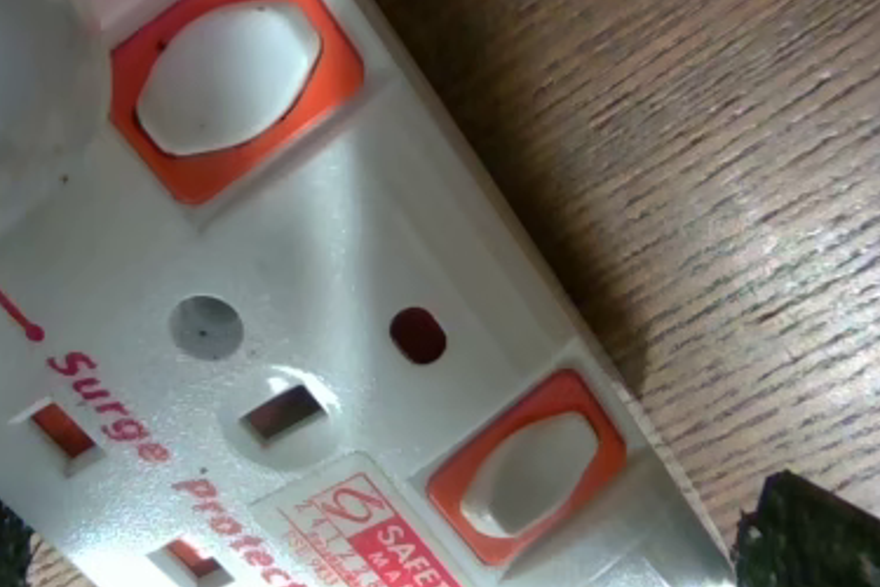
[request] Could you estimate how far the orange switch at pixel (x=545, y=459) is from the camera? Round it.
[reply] 9 centimetres.
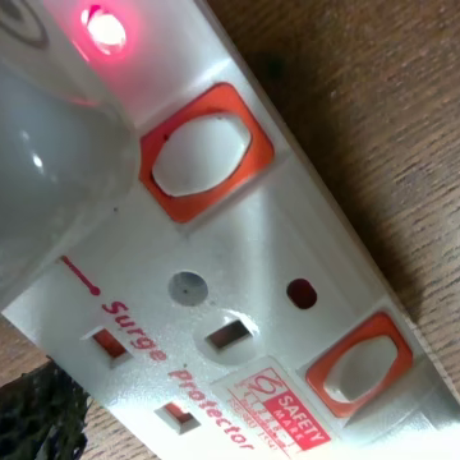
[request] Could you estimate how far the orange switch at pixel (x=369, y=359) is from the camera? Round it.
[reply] 9 centimetres.
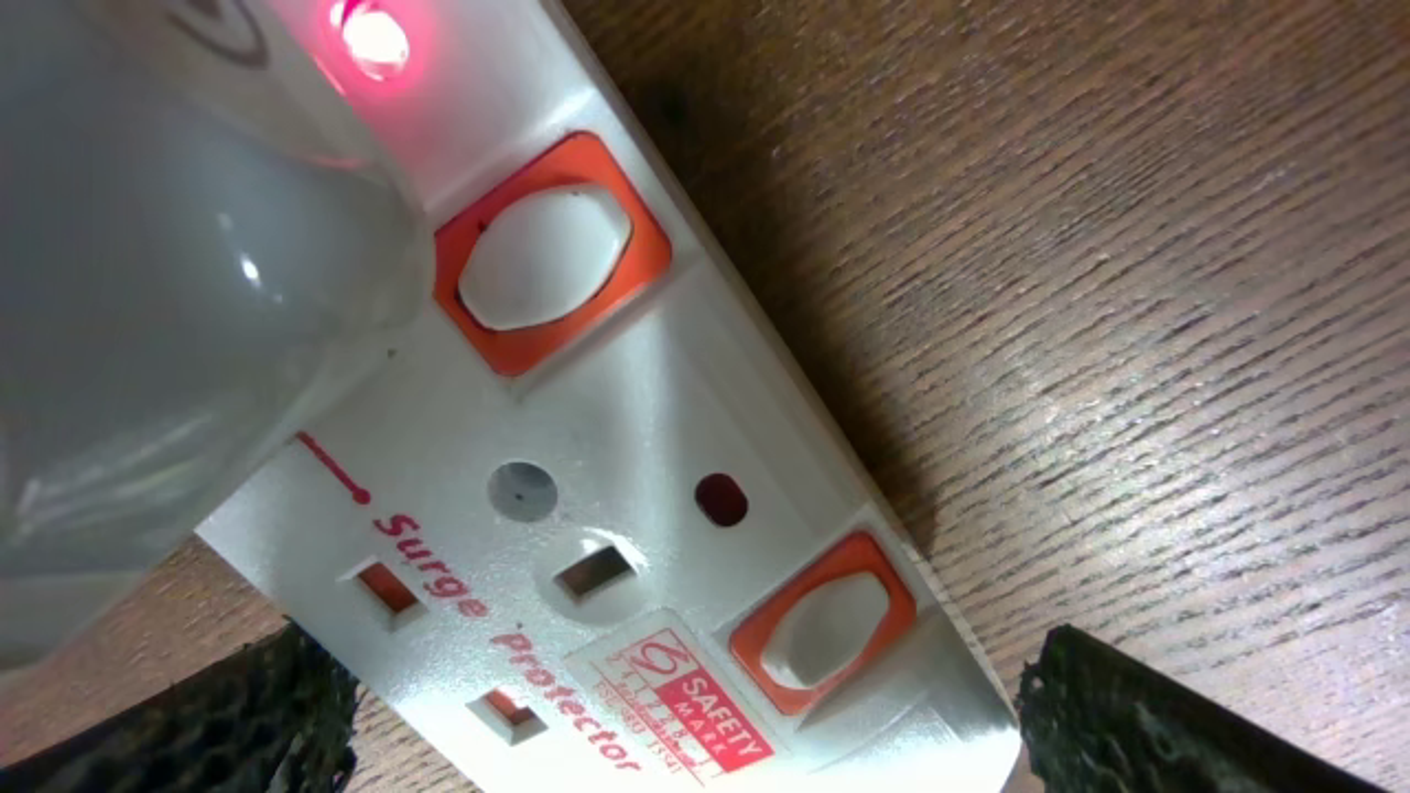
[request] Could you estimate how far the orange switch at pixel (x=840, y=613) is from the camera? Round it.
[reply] 9 centimetres.
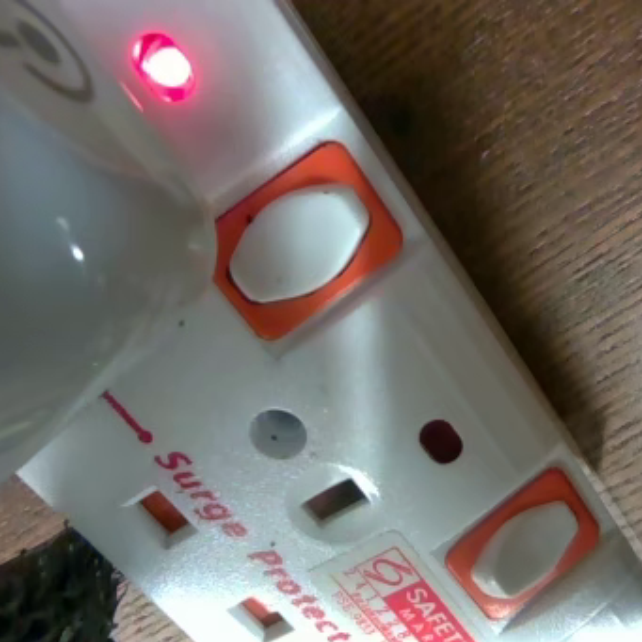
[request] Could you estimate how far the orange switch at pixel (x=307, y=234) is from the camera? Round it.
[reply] 7 centimetres.
